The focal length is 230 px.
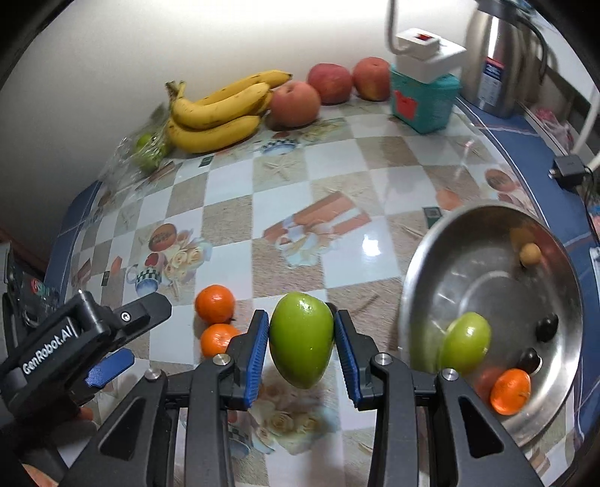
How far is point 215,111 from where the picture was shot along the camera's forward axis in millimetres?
268

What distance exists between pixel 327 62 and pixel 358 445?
20.94 inches

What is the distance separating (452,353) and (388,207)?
0.148 metres

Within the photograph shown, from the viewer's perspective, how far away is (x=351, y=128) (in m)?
0.274

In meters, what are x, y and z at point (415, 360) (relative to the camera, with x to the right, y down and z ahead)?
(0.084, 0.075, 0.139)

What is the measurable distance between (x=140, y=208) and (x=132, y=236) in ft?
0.168

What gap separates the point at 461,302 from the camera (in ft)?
0.535

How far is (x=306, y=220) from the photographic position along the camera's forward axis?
0.747 ft

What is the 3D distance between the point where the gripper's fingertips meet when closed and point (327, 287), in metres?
0.072

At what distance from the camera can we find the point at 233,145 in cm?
31.2

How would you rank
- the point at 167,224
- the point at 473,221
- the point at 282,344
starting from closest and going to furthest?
the point at 282,344 → the point at 473,221 → the point at 167,224

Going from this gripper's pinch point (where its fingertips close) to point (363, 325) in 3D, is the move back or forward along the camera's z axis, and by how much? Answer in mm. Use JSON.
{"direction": "forward", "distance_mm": 48}

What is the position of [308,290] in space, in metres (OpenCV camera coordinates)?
(0.008, 0.028, 0.200)

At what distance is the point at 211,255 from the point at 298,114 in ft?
0.711

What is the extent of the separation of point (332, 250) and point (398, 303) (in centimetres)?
7.6

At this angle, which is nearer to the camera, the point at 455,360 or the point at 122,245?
the point at 455,360

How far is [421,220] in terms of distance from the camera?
7.88 inches

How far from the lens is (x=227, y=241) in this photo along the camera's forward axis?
9.42 inches

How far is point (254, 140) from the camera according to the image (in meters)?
0.306

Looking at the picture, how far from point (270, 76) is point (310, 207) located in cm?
24.0

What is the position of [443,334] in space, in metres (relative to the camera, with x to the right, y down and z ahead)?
(0.121, 0.064, 0.158)

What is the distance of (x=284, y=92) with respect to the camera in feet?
0.844

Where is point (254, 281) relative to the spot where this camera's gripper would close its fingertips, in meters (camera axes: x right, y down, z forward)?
(-0.043, -0.014, 0.084)

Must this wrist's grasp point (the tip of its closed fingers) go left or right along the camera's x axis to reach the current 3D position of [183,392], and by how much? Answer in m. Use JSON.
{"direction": "left", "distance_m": 0.042}

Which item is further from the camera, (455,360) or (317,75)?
(317,75)

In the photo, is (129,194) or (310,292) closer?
(310,292)

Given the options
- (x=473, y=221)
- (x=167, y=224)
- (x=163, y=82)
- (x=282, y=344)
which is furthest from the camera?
(x=163, y=82)
